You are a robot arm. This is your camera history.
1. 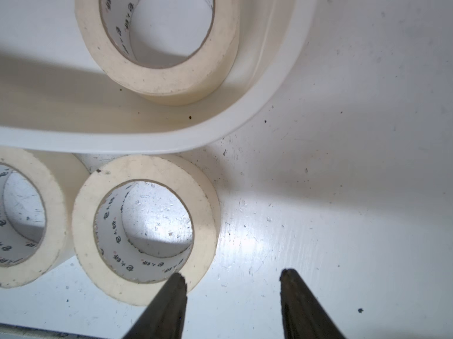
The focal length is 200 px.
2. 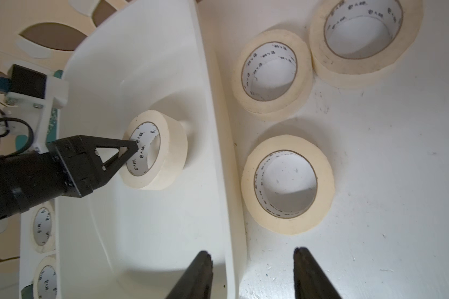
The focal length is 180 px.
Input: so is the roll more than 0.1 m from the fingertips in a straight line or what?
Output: yes
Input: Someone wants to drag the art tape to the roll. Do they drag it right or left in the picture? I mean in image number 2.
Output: left
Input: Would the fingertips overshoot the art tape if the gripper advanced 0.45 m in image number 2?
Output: yes
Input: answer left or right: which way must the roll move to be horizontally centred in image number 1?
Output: right
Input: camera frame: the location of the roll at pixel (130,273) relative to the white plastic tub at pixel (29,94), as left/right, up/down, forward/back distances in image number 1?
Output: right: 0.097 m, down: 0.146 m, back: 0.012 m
